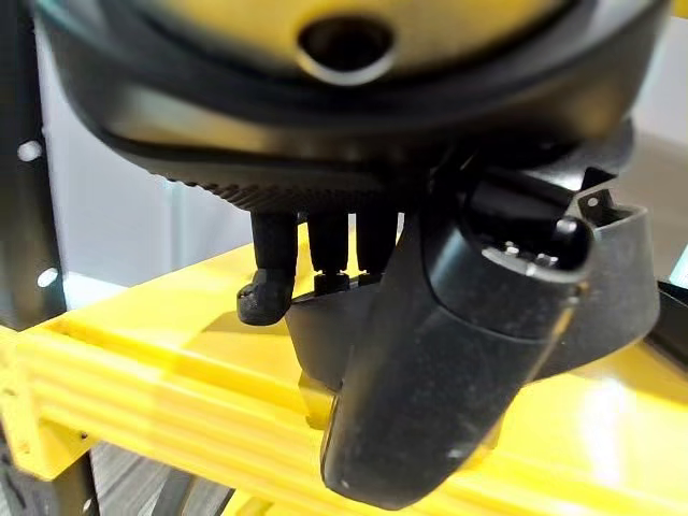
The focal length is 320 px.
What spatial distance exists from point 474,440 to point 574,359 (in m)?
0.031

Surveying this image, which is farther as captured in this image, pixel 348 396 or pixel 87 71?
pixel 348 396

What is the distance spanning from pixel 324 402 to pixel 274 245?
0.067 meters

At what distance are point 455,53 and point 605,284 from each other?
0.192ft

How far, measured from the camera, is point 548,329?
0.186 ft

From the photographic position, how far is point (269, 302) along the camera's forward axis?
12.9cm

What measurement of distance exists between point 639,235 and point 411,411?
67 mm

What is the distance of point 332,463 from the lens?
0.087 meters

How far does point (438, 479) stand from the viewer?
7.6 centimetres

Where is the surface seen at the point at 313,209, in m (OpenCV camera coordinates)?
(-0.013, -0.018, 0.094)

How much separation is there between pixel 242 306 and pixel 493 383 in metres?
0.100

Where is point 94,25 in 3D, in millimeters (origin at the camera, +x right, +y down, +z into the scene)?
(-35, -33, 42)

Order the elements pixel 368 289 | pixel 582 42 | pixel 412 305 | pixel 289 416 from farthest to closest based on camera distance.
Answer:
pixel 289 416, pixel 368 289, pixel 412 305, pixel 582 42

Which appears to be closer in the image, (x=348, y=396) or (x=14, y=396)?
(x=348, y=396)

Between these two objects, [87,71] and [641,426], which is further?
[641,426]

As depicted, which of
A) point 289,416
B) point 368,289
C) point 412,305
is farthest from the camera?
point 289,416

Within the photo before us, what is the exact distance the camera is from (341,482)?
0.087m

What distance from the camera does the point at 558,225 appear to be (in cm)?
5.5

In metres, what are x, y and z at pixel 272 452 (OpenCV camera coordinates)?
(-0.035, 0.072, 0.131)

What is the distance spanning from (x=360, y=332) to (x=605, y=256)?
0.183 feet

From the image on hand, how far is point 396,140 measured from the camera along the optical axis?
5.3cm

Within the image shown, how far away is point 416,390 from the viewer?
0.222 feet

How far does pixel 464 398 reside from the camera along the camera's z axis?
66mm
